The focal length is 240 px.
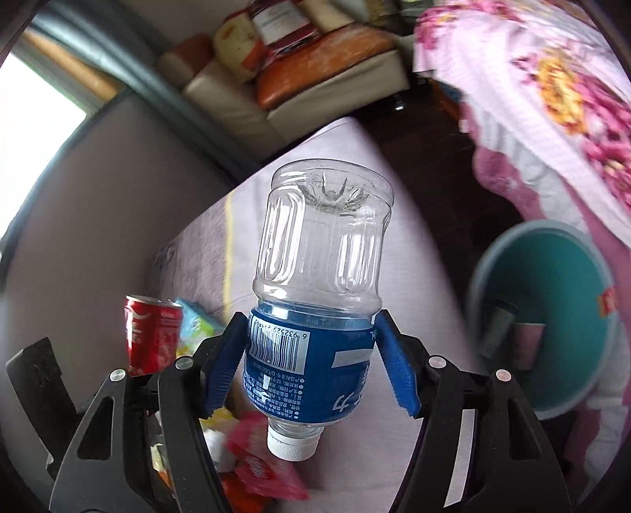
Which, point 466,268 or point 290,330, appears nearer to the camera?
point 290,330

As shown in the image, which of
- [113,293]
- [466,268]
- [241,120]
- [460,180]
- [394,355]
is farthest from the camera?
[241,120]

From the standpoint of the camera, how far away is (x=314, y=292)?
0.310 feet

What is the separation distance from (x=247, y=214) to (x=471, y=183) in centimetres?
80.6

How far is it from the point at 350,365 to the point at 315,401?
0.021 meters

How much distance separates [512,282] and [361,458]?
0.335m

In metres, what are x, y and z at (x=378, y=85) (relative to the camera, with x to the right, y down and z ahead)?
(0.290, -0.734, 0.838)

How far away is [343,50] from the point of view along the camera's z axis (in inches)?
28.83

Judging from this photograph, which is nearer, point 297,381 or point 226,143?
point 297,381

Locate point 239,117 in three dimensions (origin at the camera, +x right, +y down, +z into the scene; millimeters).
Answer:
(-312, -591, 897)

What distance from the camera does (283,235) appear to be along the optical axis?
0.101 m

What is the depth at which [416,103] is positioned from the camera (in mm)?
987

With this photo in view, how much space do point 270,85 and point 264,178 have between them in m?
0.787

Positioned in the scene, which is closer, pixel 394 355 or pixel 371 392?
pixel 394 355

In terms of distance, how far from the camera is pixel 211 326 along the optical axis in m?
0.275

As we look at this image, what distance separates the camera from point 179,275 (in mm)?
433

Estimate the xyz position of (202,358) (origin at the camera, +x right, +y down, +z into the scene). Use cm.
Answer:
(-4.0, 3.8, 7.6)

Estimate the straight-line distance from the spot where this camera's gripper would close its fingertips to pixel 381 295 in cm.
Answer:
11.7

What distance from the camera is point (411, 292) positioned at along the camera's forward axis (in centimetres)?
21.1

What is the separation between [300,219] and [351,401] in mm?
84

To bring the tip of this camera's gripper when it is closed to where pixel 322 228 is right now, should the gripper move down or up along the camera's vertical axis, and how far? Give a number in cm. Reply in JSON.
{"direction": "up", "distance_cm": 4.7}

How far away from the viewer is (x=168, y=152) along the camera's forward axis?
84.3 cm

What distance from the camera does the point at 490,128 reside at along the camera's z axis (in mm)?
357

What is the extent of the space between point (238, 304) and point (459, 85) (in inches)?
23.93

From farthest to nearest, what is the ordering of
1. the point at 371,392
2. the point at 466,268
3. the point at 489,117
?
1. the point at 466,268
2. the point at 489,117
3. the point at 371,392

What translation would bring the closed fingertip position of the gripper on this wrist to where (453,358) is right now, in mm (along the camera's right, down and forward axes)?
(120, 52, 39)

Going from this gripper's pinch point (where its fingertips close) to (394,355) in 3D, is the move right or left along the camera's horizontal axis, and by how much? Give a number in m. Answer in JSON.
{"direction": "right", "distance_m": 0.032}
